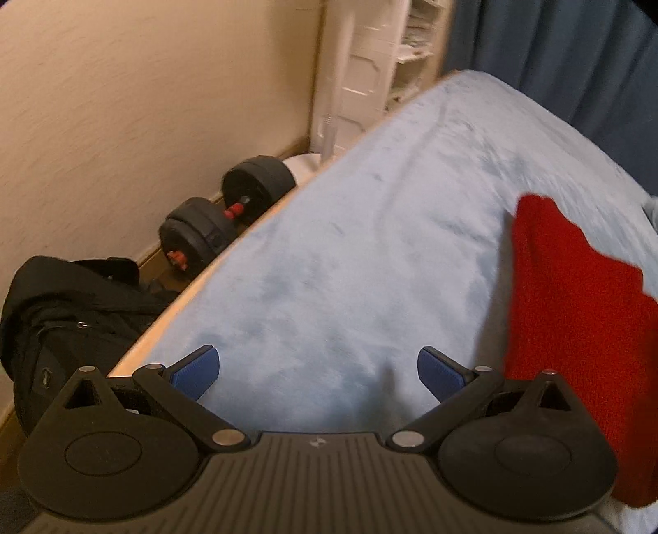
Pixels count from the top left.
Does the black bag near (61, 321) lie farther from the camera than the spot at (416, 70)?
no
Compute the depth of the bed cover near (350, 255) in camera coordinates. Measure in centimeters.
around 24.2 cm
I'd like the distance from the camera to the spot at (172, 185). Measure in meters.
around 0.637 m
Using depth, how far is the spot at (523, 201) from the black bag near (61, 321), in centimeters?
around 54.0 cm
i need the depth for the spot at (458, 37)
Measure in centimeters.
around 86.5 cm
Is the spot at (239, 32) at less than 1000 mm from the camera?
yes
